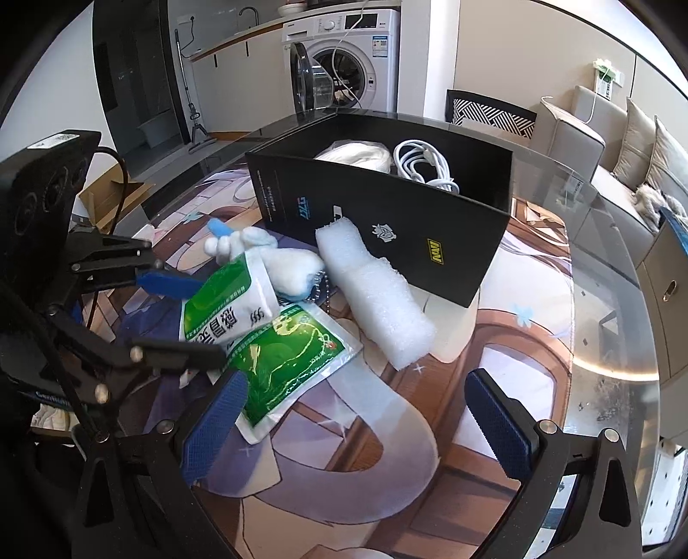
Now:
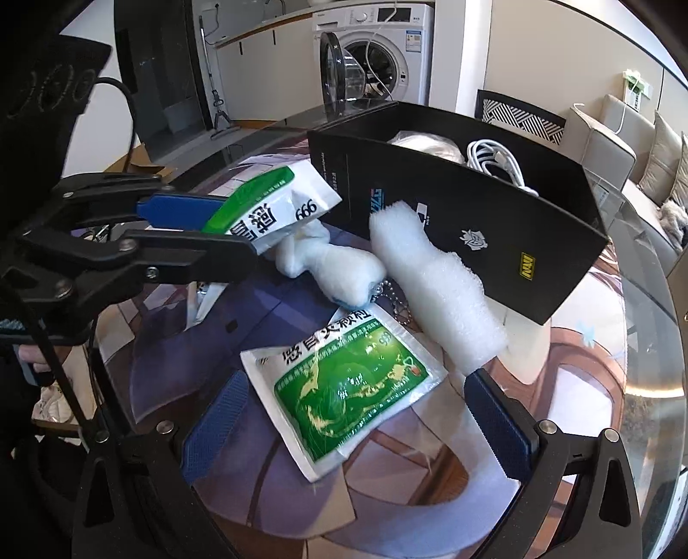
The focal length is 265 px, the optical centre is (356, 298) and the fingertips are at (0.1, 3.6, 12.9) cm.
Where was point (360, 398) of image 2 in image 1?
[283, 373]
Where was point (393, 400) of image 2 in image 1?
[311, 374]
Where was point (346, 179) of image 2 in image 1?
[278, 191]
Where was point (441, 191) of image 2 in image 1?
[358, 195]
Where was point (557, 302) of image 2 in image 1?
[476, 284]
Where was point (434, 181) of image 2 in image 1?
[351, 187]
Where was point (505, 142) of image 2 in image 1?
[434, 140]
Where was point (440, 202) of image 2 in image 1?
[357, 204]
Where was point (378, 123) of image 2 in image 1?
[316, 135]
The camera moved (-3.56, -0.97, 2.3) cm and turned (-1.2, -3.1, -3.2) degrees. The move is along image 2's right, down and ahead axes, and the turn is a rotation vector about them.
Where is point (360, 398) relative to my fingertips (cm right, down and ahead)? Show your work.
Match in image 1: (283, 373)
Lens distortion: too large to triangulate
Depth by eye ≈ 10.8 cm
Right of the camera ≈ 0.2 cm
Down from the camera ≈ 4.3 cm
Offset = (right, down, depth) - fingertips = (0.2, 4.3, 10.8) - (0.1, 3.6, 12.9) = (0.1, 0.7, -2.1) cm
Between the fingers? yes
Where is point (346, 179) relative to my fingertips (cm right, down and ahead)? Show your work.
Match in image 1: (278, 191)
Lens distortion: too large to triangulate
Depth by eye ≈ 15.0 cm
Right of the camera ≈ -0.6 cm
Down from the camera ≈ -7.3 cm
Offset = (right, down, depth) - fingertips = (-0.6, -7.3, 15.0) - (0.1, 3.6, 12.9) = (-0.7, -10.9, 2.1) cm
Between the fingers? no
